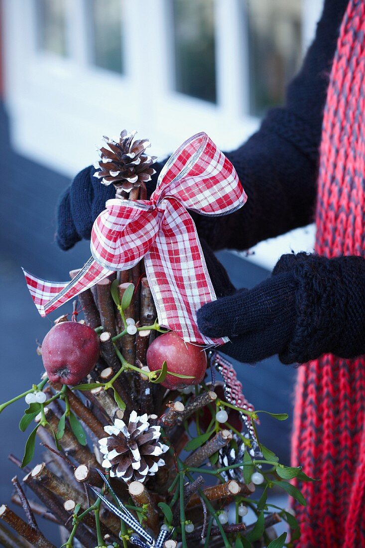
Q: Edge to edge, how wide is the small red apple located at x=69, y=352?
A: roughly 2.5 inches
Q: need width of the red and white plaid ribbon located at x=160, y=237
A: roughly 9.9 inches
Q: So how far away from us is the ribbon tail located at x=180, y=275 in this picture?
A: roughly 38.6 inches
Q: Next, the distance between the red and white plaid ribbon located at x=160, y=237 and the small red apple located at x=69, y=352.
A: roughly 6.3 inches
Q: Looking at the picture, what's the actual width of the ribbon tail located at x=180, y=275?
A: roughly 2.5 inches
